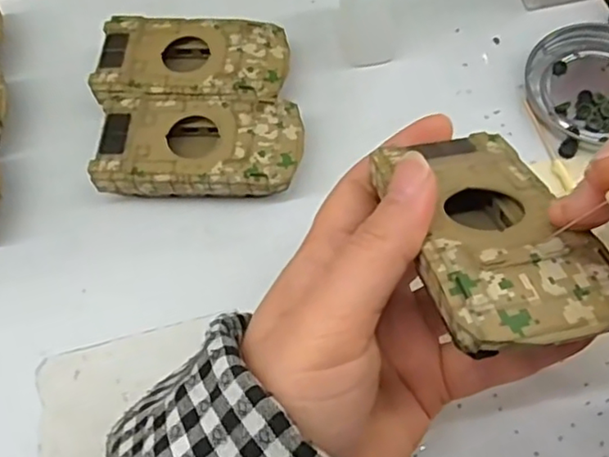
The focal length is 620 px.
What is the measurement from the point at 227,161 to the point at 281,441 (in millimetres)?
165

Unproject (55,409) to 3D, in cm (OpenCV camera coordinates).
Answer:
(-10.6, 7.7, 27.7)

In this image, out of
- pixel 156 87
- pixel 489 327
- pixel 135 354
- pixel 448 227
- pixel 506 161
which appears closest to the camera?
pixel 489 327

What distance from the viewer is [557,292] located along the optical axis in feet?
0.51

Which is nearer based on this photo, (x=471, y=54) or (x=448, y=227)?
(x=448, y=227)

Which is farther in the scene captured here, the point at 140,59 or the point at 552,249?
the point at 140,59

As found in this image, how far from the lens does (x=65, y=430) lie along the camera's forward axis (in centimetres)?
27.2

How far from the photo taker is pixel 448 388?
20.2 cm

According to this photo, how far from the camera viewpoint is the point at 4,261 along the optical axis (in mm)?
310

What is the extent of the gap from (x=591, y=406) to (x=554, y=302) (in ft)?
0.41

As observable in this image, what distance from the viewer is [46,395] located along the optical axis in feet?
0.92

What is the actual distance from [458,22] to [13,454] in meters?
0.31

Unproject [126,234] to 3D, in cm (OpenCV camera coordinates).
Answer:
(-8.6, 0.3, 31.1)

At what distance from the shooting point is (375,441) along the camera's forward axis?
197 mm

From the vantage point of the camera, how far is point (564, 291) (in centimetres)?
15.7

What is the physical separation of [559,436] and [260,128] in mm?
191

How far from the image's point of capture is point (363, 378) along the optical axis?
17.0 cm

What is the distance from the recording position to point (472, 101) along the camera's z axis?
32.6 cm

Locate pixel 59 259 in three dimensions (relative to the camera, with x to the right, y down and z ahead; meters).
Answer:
(-0.117, 0.015, 0.308)

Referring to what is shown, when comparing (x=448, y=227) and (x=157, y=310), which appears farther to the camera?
(x=157, y=310)

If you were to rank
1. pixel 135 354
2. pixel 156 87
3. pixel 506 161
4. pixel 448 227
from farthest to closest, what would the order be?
pixel 156 87 → pixel 135 354 → pixel 506 161 → pixel 448 227

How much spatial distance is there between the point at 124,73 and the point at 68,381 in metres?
0.15

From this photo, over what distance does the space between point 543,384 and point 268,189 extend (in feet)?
0.49
